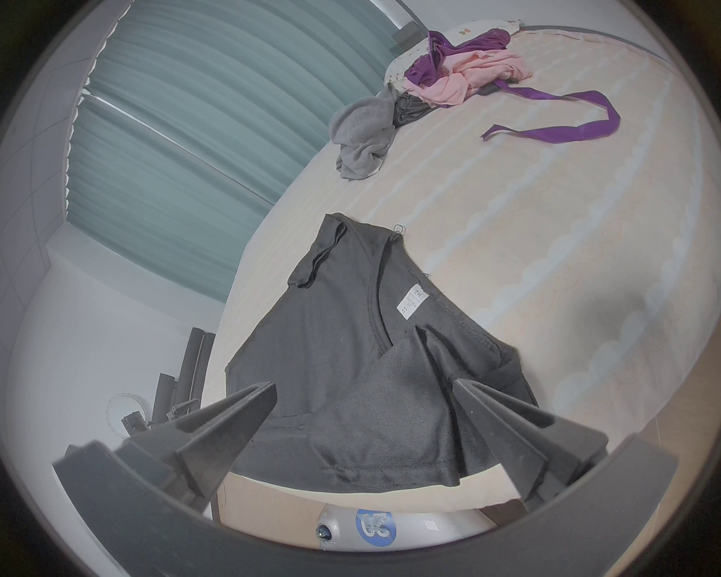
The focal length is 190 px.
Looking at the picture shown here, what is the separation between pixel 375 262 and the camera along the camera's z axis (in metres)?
0.228

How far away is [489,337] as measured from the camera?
12.3 cm

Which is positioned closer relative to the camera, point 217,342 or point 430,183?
point 430,183

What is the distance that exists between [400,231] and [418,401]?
7.20 inches

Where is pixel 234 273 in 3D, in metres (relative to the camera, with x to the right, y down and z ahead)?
(-1.479, -0.179, 2.059)

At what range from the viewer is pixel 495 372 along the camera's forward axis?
10.5 cm

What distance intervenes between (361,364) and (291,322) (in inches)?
7.25

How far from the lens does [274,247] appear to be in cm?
64.8

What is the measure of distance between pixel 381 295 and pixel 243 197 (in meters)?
1.799

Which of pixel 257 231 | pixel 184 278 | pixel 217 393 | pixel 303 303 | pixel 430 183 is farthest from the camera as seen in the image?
pixel 184 278

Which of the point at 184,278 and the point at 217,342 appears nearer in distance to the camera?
the point at 217,342

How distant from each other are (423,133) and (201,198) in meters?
1.924

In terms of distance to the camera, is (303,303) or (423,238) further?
(303,303)

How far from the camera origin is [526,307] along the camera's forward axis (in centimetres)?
11.2

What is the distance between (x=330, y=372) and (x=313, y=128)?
1.633 m

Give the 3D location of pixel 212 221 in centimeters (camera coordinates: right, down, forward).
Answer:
(-140.7, -63.9, 153.0)

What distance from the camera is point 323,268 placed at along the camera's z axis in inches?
12.58

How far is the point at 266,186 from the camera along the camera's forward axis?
1.425 metres

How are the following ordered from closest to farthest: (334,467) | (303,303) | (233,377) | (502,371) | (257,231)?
1. (502,371)
2. (334,467)
3. (303,303)
4. (233,377)
5. (257,231)

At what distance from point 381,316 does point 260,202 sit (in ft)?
5.829

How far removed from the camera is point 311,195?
60.6 centimetres

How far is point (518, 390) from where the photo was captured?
3.61 inches

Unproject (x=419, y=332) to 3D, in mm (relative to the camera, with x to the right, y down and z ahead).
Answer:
(49, 36, 156)
